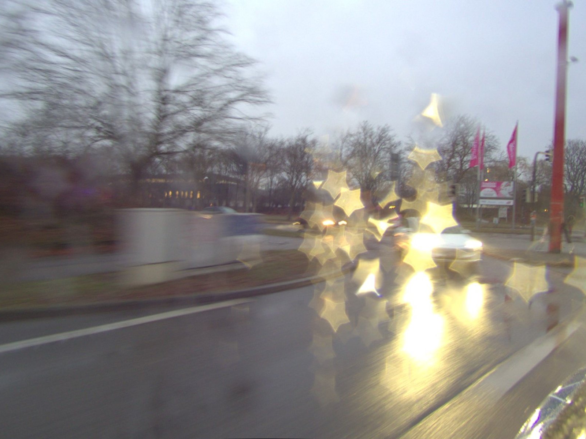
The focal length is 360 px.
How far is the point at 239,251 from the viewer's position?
328 inches

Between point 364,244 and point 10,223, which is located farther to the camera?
point 364,244

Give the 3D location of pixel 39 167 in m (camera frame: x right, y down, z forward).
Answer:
(-9.49, -1.87, 12.96)

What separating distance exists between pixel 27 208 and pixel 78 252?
8.07 ft

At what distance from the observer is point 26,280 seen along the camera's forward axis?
6.29 m

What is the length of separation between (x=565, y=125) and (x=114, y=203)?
18.9 metres

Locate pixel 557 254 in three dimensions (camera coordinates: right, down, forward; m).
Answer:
(10.13, 1.27, 14.71)

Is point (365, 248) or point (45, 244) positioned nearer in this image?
point (45, 244)

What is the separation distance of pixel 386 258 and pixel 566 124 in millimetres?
10168

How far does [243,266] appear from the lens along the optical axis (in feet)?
26.3

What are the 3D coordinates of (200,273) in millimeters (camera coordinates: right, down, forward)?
(-1918, 1080, 7466)

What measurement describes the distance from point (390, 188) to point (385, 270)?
63654mm

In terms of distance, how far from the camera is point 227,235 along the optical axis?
8107 millimetres

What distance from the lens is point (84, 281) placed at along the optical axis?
263 inches

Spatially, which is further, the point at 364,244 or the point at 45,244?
the point at 364,244

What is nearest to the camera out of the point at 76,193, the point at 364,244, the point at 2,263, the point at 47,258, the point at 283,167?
the point at 2,263

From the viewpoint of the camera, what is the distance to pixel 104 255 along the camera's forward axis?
32.1 ft

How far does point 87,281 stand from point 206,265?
2279 mm

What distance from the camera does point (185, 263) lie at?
7133 mm

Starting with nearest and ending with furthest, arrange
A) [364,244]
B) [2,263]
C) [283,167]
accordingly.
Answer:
1. [2,263]
2. [364,244]
3. [283,167]

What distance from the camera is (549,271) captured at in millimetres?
10448

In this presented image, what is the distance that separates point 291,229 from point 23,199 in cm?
1564

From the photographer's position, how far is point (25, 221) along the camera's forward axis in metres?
10.3
